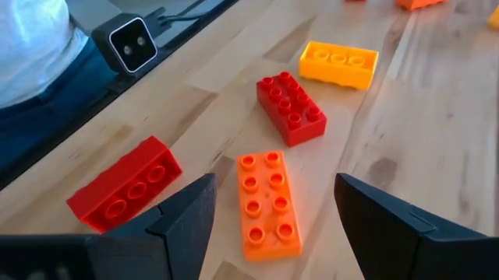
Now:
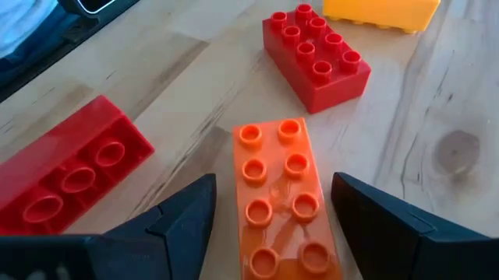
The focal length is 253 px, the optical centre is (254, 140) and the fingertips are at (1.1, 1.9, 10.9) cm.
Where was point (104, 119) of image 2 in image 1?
[155, 152]
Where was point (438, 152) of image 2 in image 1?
[370, 172]
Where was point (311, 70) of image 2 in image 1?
[287, 119]
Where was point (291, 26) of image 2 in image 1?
[276, 87]
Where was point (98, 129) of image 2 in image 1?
[151, 158]
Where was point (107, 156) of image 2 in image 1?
[154, 176]
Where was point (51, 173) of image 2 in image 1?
[124, 186]
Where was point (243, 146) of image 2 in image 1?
[243, 168]
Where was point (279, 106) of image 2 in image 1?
[267, 142]
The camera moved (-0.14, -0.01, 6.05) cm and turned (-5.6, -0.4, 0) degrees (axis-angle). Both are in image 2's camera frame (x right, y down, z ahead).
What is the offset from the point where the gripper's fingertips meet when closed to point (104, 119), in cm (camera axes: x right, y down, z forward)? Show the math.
Match in image 1: (155, 152)
Lens distortion: small
Without the rotation = (155, 152) rotated by (5.6, 0.4, 0) degrees = (157, 127)
Shift in x = 157 − 104 = 53 px
Pixels from centre = 157 − 254 = -97 px
Depth = (focal length × move right − pixels from centre × move ahead) / shift = (253 × (-0.14) − (-97) × 6.05) / 53 = (-35.42 − (-586.85)) / 53 = 551.43 / 53 = 10.4 cm
Right of the camera = (x − centre x) × depth / focal length = (104 − 254) × 10.4 / 253 = -6.2 cm
Down from the camera = (y − centre y) × depth / focal length = (119 − 140) × 10.4 / 253 = -0.9 cm
Offset = (right, down, depth) − fingertips = (-6.2, -0.9, 10.4) − (1.1, 1.9, 10.9) = (-7.3, -2.8, -0.5) cm
Between the fingers? no
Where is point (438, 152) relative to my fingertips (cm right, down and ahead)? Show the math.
Match in image 1: (370, 172)
Lens distortion: small
Without the rotation = (370, 172) rotated by (5.6, 0.4, 0) degrees = (371, 147)
Shift in x = 371 − 438 = -67 px
Pixels from centre = 371 − 254 = 117 px
Depth = (focal length × move right − pixels from centre × move ahead) / shift = (253 × (-0.14) − 117 × 6.05) / (-67) = (-35.42 − 707.85) / (-67) = -743.27 / (-67) = 11.1 cm
Right of the camera = (x − centre x) × depth / focal length = (438 − 254) × 11.1 / 253 = 8.1 cm
Down from the camera = (y − centre y) × depth / focal length = (152 − 140) × 11.1 / 253 = 0.5 cm
Offset = (right, down, depth) − fingertips = (8.1, 0.5, 11.1) − (1.1, 1.9, 10.9) = (7.0, -1.4, 0.2) cm
Between the fingers? no
